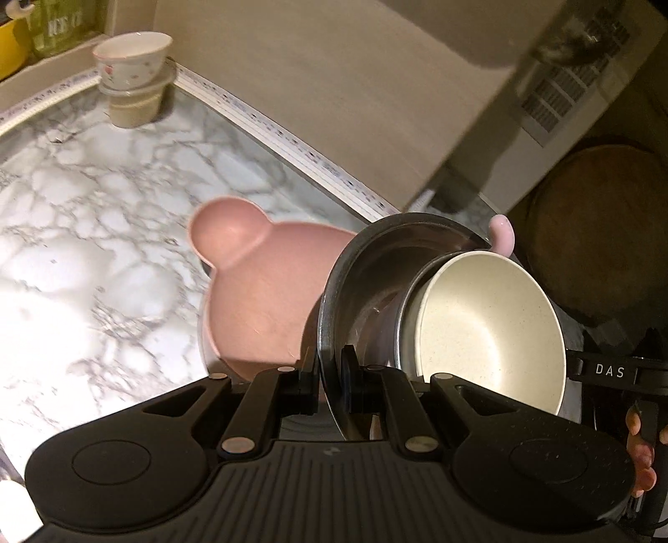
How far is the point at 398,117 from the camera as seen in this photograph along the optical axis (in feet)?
0.865

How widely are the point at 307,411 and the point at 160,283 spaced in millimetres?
231

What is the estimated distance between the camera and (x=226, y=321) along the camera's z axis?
23.8 cm

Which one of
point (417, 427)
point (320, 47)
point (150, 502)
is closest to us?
point (150, 502)

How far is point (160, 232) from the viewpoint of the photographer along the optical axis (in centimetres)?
28.9

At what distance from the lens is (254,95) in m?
0.328

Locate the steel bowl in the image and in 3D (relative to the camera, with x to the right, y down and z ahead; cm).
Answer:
(367,284), at (1.9, 0.4, 16.7)

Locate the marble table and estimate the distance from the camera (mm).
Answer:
[84,250], 243 mm

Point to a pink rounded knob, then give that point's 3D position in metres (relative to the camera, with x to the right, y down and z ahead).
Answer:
[500,234], at (0.128, -0.032, 0.208)

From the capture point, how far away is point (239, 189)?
358mm

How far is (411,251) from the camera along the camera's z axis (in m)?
0.178

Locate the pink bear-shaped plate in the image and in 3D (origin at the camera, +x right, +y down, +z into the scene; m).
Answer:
(259, 292), at (-0.062, 0.013, 0.268)

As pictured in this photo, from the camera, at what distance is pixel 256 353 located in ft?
0.806

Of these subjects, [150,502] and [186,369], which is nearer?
[150,502]

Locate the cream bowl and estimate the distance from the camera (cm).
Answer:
(488, 326), 17.1 cm

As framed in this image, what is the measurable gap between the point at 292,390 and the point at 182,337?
0.197 m

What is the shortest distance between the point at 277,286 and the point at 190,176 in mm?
192

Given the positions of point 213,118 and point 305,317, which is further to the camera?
point 213,118

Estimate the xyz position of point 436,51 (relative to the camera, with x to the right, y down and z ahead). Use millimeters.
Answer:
(90, -191, 202)

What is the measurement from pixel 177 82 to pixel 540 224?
24.87 inches

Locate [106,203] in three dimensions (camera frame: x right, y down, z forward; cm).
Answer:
(-25.3, -8.3, 27.8)

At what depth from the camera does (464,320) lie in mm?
171
